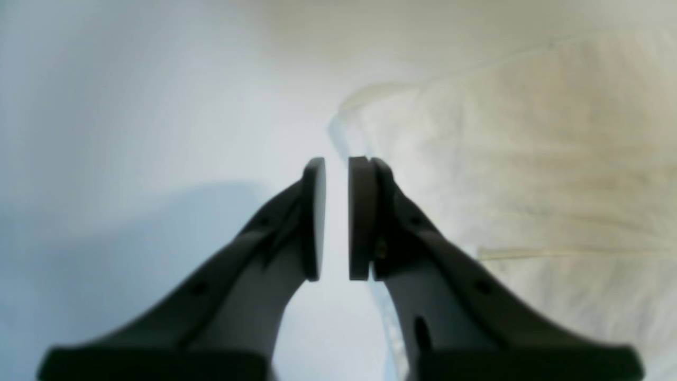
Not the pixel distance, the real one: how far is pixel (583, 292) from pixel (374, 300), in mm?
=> roughly 121 mm
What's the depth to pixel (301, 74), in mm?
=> roughly 184 mm
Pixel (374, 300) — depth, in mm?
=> roughly 178 mm
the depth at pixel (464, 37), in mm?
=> roughly 174 mm
